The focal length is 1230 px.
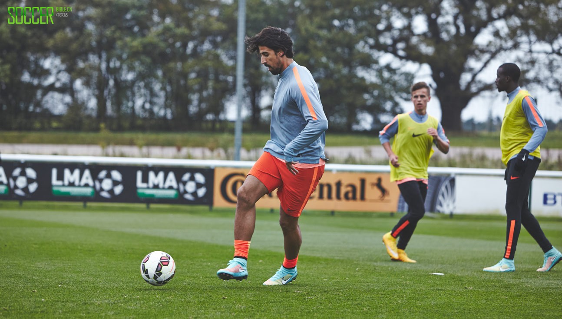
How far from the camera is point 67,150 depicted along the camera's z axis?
5284 centimetres

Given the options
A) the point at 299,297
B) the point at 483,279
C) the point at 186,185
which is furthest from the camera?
the point at 186,185

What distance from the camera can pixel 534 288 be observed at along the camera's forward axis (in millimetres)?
10148

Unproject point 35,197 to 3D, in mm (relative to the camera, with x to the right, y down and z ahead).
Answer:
(-5717, 885, 28594)

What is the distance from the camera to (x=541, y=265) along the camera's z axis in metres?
13.7

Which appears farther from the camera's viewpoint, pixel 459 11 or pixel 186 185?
pixel 459 11

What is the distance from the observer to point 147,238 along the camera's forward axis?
17.7 metres

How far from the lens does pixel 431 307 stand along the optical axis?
8469 mm

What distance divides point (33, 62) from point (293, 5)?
55.2 feet

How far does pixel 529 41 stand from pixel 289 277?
2146 inches

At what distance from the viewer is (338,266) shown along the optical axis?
12.8 metres

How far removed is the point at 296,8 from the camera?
257ft

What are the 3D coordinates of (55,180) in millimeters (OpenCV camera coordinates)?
(-5263, 491, 28656)

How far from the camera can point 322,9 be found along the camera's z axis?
73937mm

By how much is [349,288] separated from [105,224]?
12528 mm

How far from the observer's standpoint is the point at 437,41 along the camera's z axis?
69.9 meters

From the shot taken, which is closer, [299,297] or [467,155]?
[299,297]

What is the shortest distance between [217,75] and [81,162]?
46706 millimetres

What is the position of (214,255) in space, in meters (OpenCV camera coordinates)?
(-0.77, 1.11, 14.23)

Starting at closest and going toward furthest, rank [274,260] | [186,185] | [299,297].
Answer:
1. [299,297]
2. [274,260]
3. [186,185]

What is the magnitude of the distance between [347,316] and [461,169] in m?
22.3

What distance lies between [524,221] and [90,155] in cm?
3857
